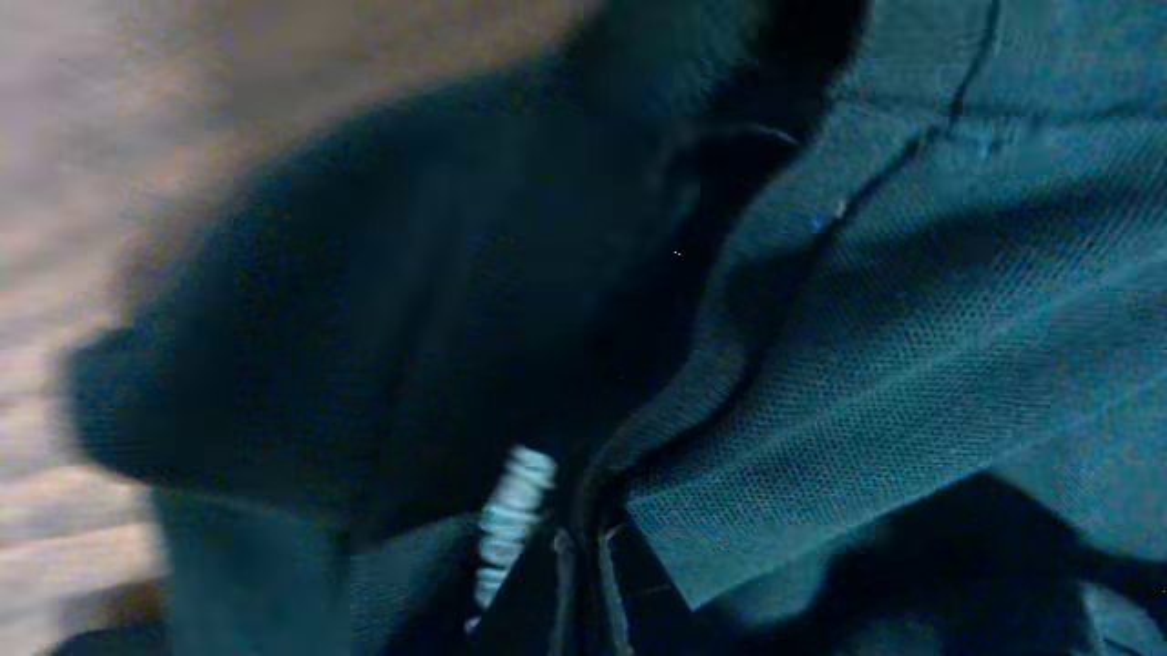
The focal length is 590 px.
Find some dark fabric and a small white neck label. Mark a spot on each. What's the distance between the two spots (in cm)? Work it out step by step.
Dark fabric: pixel (876, 310), depth ~ 10.1 cm
Small white neck label: pixel (515, 516), depth ~ 10.5 cm
Gap in the image plane ~ 7.2 cm
Depth gap = 10.5 - 10.1 = 0.4 cm
Total distance = sqrt(gap in the image plane**2 + depth gap**2) = sqrt(7.2**2 + 0.4**2) = 7.2 cm
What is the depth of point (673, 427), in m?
0.106
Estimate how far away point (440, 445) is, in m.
0.111
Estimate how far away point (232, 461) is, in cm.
10.9
